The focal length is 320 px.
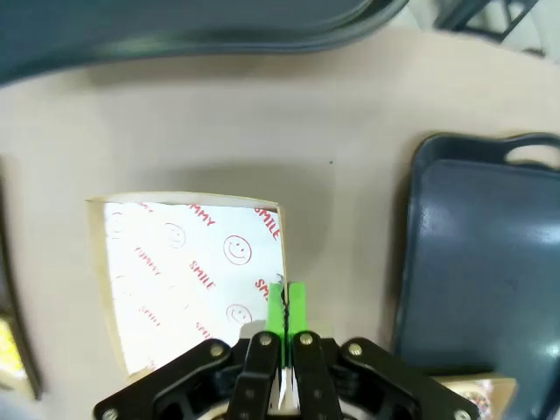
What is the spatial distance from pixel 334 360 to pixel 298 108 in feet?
0.695

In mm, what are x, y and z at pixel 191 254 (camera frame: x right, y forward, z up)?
(-49, 167, -20)

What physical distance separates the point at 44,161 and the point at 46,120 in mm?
49

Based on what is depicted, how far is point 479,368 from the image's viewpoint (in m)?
0.273

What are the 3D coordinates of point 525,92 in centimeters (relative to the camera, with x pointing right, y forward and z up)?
(24.0, 22.8, 12.3)

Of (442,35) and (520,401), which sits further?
(520,401)

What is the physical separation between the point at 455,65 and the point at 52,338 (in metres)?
0.576

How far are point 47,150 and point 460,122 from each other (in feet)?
1.424

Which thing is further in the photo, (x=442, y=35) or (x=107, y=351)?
(x=107, y=351)

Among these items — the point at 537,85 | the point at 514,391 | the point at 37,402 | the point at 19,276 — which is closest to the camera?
the point at 537,85

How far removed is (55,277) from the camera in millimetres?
320

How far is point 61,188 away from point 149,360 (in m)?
0.231

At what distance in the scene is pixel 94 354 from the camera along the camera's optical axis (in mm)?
332

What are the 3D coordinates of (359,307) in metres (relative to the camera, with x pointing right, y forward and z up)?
(0.073, 0.283, -0.084)

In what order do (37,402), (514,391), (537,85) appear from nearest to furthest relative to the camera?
(537,85) < (514,391) < (37,402)

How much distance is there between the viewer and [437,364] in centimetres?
27.6

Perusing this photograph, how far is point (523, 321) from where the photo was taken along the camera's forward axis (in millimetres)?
259

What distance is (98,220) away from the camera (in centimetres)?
18.3

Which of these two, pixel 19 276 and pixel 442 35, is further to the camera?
pixel 19 276

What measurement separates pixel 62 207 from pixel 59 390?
12.12 inches

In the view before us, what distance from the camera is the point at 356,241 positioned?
0.894 ft

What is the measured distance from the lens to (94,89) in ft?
0.903

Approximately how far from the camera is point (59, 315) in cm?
33.0
